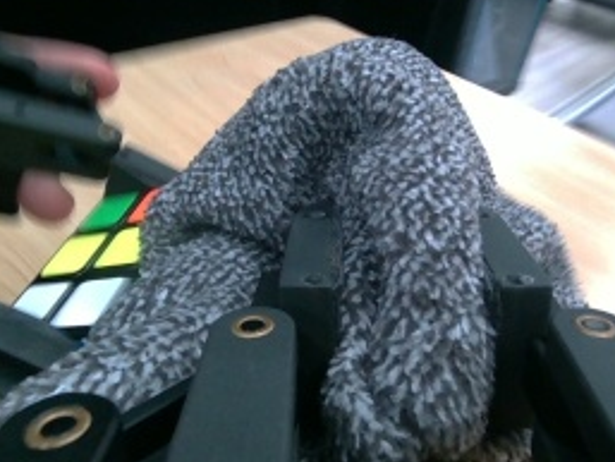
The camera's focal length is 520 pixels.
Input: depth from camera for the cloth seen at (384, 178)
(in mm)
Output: 83 mm
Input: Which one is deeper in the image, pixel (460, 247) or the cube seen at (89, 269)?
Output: the cube seen at (89, 269)
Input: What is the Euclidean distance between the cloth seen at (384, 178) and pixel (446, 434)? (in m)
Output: 0.039 m
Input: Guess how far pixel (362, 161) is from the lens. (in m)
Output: 0.087 m
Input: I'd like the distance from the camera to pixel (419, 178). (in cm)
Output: 8.1 cm
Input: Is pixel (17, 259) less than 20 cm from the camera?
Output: nope
